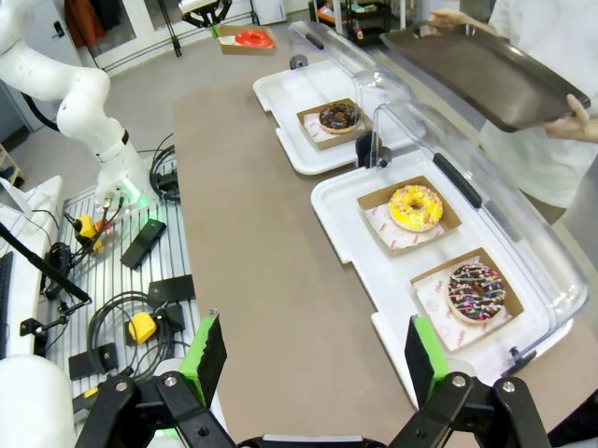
Does the yellow donut near (414, 205) lie within pixel columns width / 2 to width?
yes

If the photo were mistakenly rotated 180 degrees and then flipped top-to-bottom, which side of centre would the yellow donut near (414, 205) be on, right or left?
left

Moving the sprinkled donut near (476, 287) which way, left or right, would make it less off-centre in the picture?
left

Sweeping your eyes across from the right edge, would the sprinkled donut near (476, 287) be seen before or after the midpoint?
before

